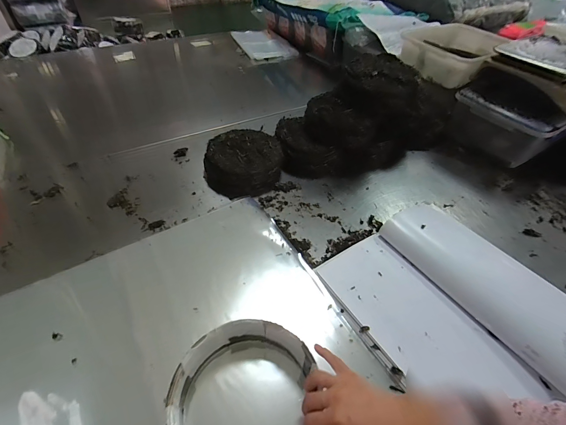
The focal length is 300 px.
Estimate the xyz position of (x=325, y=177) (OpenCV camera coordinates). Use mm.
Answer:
(128, -105, 881)

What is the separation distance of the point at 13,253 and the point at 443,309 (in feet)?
2.998

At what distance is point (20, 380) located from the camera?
1.509ft

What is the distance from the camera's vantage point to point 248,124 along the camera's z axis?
1.081 meters

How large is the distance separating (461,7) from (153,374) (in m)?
1.868

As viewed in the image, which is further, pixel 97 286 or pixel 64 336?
pixel 97 286

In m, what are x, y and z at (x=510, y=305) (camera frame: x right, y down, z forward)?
(0.432, 0.176, 0.561)

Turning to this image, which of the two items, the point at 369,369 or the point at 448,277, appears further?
the point at 448,277

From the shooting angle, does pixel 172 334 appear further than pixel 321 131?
No

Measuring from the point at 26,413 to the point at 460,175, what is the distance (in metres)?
1.160

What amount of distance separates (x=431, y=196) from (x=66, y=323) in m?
0.910

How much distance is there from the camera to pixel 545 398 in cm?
50.6

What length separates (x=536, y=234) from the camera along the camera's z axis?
786 mm

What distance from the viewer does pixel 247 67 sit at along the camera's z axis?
4.778 ft

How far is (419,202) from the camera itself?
0.825 m

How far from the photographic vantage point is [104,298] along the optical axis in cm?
55.4

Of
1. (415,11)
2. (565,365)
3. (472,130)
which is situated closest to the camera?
(565,365)

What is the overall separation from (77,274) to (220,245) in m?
0.281

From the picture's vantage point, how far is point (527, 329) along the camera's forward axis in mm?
531

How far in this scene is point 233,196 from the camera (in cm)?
80.0

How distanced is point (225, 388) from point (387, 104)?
0.808 metres

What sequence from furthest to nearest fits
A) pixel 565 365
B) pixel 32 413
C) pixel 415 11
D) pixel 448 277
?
pixel 415 11, pixel 448 277, pixel 565 365, pixel 32 413

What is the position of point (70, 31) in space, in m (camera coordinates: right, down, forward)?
(-1.500, -1.278, 2.082)
